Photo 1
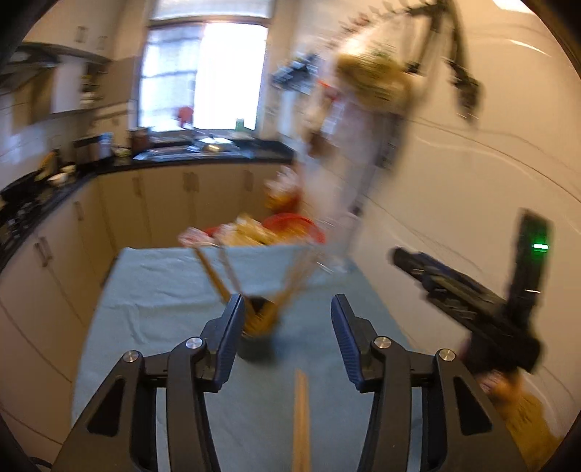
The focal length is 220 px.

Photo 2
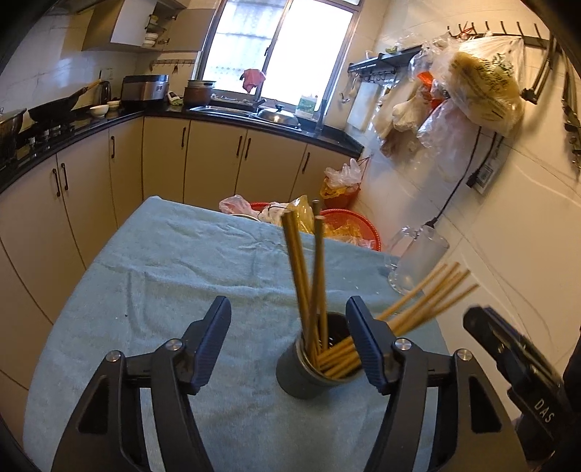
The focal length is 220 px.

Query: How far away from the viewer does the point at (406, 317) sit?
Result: ~0.182 meters
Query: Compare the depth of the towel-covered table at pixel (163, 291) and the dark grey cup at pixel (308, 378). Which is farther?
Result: the towel-covered table
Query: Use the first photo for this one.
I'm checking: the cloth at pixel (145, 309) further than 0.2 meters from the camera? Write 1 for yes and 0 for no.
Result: 1
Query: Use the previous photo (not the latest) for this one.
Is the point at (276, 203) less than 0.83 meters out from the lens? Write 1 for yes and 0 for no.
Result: 0
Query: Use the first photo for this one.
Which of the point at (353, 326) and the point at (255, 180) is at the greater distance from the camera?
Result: the point at (255, 180)
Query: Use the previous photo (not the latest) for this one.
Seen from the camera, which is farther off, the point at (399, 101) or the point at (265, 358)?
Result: the point at (399, 101)
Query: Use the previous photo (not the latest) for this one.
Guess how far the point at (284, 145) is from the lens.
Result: ~1.673 meters
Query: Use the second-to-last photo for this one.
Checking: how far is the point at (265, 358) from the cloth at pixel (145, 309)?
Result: ~0.281 meters
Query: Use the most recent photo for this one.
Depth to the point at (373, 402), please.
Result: ~0.242 meters
